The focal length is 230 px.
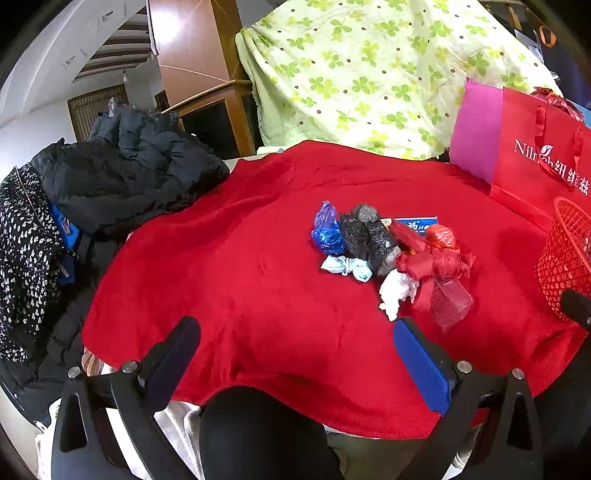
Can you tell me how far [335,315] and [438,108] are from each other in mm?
1036

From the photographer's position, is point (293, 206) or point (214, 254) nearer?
point (214, 254)

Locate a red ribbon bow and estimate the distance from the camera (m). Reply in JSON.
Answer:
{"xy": [436, 265], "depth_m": 0.252}

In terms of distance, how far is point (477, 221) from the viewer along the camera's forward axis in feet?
1.313

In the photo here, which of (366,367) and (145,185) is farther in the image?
(145,185)

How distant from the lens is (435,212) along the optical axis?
0.454 metres

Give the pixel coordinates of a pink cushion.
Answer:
(477, 140)

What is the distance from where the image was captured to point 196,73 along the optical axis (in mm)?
752

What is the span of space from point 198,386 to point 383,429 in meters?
0.261

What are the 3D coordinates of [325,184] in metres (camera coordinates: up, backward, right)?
(0.213, -0.673, 0.093)

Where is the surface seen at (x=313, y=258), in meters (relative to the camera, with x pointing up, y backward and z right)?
(-0.009, -0.423, 0.033)

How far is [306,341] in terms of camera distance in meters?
0.302

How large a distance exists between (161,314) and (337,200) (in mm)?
496

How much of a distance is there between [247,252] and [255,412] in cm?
33.9

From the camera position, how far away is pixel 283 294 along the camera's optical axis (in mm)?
371

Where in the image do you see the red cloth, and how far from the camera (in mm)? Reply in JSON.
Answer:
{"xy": [240, 287], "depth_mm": 401}

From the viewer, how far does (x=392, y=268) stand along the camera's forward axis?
311 millimetres

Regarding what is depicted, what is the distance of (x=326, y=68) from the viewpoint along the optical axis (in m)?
0.813

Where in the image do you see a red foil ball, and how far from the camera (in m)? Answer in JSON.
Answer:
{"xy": [441, 236], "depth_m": 0.301}

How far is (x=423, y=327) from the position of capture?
269 millimetres

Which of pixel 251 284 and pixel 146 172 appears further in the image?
pixel 146 172

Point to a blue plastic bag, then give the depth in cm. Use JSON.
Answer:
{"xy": [327, 230], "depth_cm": 40.2}

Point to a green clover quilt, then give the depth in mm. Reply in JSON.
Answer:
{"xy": [369, 74], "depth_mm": 793}
